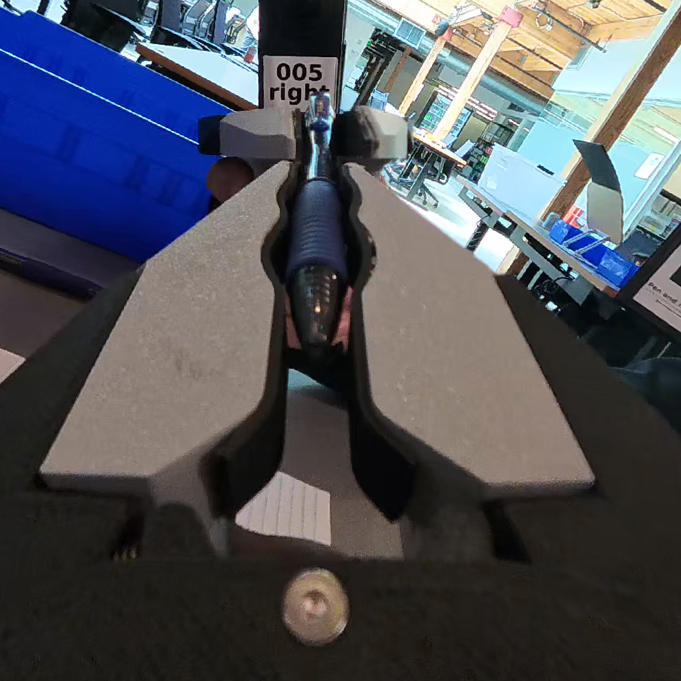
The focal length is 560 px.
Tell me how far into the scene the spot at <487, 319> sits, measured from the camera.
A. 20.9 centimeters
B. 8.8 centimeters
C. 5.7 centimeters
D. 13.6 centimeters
B
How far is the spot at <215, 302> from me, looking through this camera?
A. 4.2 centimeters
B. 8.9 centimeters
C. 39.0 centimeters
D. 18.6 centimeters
B
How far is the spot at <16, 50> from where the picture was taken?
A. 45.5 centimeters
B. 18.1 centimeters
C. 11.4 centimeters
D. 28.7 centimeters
A
